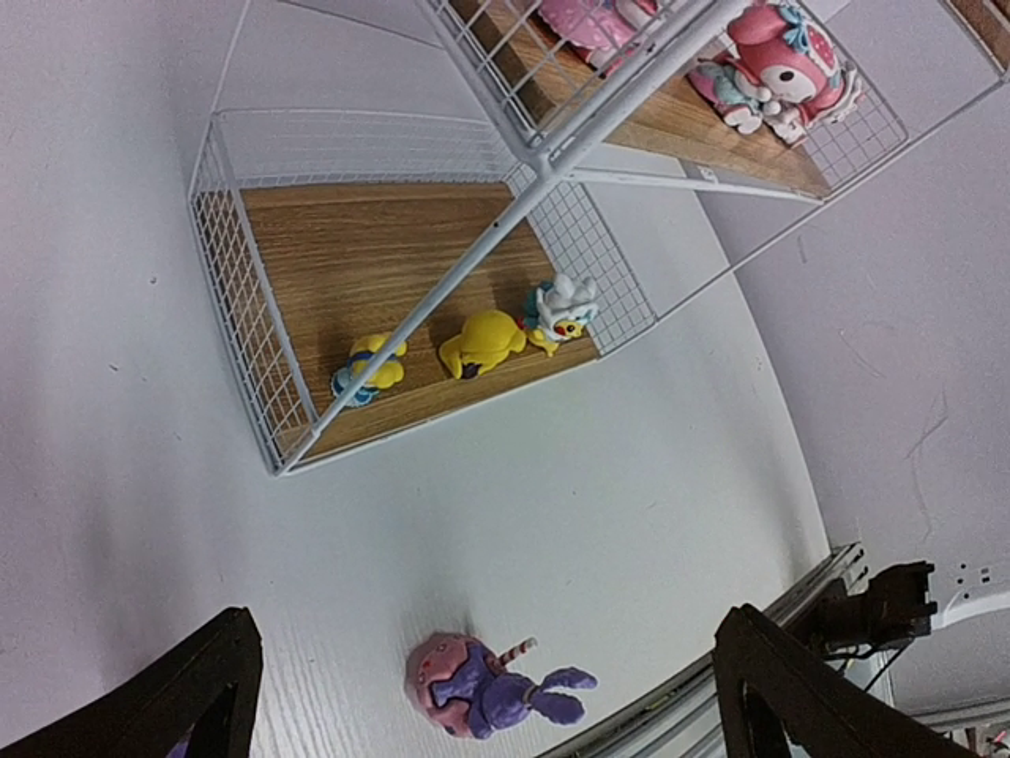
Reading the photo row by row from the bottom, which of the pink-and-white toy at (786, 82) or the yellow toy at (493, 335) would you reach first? The yellow toy
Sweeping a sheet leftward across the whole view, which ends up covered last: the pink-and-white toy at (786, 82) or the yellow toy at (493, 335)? The yellow toy
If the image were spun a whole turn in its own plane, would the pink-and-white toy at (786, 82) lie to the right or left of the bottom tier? Right
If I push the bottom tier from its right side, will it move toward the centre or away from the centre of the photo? Away from the centre
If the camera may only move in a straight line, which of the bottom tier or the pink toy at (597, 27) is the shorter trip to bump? The pink toy
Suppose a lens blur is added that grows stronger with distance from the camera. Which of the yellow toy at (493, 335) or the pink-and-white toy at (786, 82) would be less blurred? The pink-and-white toy
